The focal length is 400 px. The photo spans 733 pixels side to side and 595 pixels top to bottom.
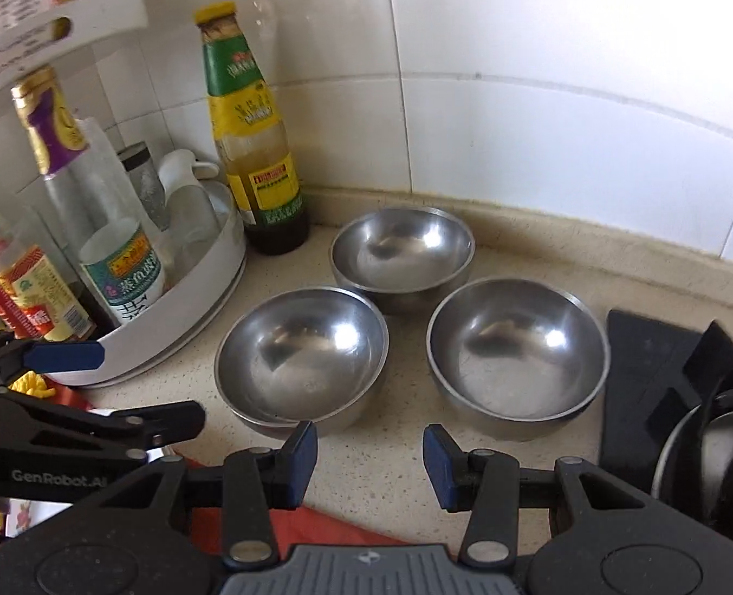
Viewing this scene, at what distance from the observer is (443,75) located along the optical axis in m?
0.305

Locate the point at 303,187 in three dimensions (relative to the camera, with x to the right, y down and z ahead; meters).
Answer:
(-0.071, -0.125, 0.442)

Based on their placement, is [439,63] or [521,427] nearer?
[521,427]

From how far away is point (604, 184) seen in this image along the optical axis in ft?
0.996

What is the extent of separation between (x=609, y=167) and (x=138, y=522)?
0.376 m

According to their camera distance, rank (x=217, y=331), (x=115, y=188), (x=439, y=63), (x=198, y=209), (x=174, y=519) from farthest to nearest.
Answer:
(x=198, y=209) → (x=217, y=331) → (x=439, y=63) → (x=115, y=188) → (x=174, y=519)

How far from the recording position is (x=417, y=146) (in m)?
0.362

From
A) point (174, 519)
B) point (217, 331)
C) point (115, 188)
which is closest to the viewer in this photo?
point (174, 519)

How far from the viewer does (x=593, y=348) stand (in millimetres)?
217

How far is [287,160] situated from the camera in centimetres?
37.2

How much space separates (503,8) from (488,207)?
0.616 ft

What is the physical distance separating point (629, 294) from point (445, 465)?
0.315 m

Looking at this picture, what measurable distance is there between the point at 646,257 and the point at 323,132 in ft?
1.102

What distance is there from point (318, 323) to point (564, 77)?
0.897 ft

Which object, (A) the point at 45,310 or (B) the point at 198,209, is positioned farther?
(B) the point at 198,209

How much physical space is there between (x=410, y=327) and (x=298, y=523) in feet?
0.567

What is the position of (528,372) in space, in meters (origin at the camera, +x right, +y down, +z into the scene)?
(0.106, 0.048, 0.247)

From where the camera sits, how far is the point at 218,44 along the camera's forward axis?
28.1cm

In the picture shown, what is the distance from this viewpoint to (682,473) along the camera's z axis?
0.520 ft

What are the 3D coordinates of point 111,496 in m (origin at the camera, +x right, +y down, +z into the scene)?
(-0.052, 0.039, 0.063)

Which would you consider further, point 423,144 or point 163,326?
point 423,144

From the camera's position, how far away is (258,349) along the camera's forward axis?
0.908ft

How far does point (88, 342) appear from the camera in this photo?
0.202m
